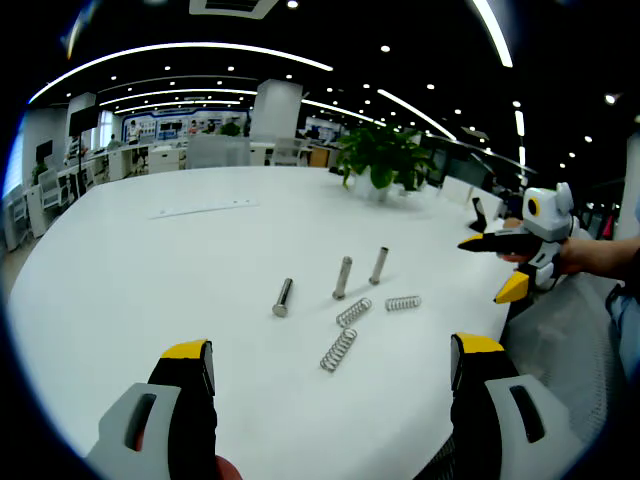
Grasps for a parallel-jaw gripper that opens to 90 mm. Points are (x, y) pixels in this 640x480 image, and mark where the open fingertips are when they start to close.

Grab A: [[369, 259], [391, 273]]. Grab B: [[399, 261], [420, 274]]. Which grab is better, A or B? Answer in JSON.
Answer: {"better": "A", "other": "misses"}

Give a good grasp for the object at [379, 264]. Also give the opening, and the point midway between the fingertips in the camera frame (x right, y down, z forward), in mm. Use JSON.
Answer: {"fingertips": [[360, 263], [395, 269]], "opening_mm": 55, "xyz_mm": [73, 35, 304]}

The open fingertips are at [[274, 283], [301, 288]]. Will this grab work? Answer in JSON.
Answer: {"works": true}

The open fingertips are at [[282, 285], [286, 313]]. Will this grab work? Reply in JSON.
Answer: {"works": false, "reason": "too_narrow"}

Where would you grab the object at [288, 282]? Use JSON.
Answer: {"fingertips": [[271, 295], [297, 299]]}

